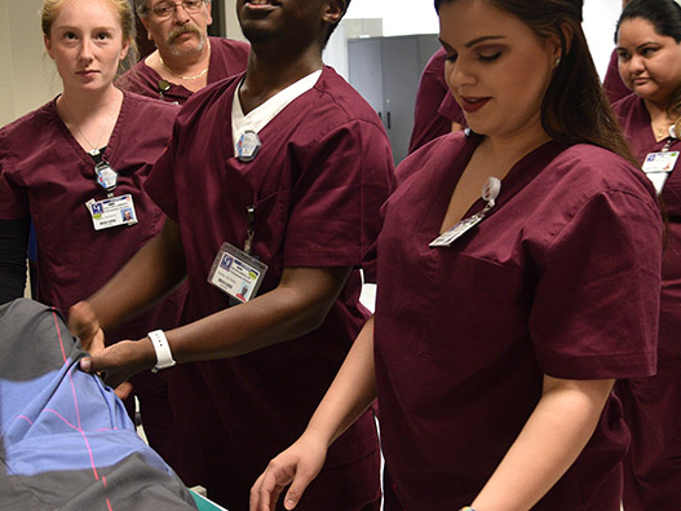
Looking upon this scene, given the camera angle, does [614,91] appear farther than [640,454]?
Yes

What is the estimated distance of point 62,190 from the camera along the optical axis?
2.01 metres

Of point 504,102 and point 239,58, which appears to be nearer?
point 504,102

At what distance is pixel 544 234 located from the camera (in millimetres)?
1129

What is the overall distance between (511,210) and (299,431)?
651mm

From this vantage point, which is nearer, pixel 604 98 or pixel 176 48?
pixel 604 98

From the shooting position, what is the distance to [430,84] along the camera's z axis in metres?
3.32

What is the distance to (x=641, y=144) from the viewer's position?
2.53 metres

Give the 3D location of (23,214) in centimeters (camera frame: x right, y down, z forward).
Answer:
(-73, -9, 208)

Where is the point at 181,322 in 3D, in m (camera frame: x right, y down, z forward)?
(-0.33, 0.14, 1.91)

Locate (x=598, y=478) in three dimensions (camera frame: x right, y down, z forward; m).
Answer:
(0.34, 0.29, 1.25)

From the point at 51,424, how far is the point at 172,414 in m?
0.66

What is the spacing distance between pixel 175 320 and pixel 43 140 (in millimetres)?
509

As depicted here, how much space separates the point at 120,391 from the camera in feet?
6.28

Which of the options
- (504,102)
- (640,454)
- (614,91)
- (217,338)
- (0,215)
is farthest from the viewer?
(614,91)

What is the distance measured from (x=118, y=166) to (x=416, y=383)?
3.48 feet

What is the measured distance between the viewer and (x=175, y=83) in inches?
116

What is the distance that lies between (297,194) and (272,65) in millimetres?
243

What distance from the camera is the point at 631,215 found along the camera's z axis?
1125 mm

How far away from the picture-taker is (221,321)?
1.46 m

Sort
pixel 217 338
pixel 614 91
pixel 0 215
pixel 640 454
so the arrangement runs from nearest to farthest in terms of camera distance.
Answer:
pixel 217 338 < pixel 0 215 < pixel 640 454 < pixel 614 91

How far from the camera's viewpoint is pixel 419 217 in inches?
51.5

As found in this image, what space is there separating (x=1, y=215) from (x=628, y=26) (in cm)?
169
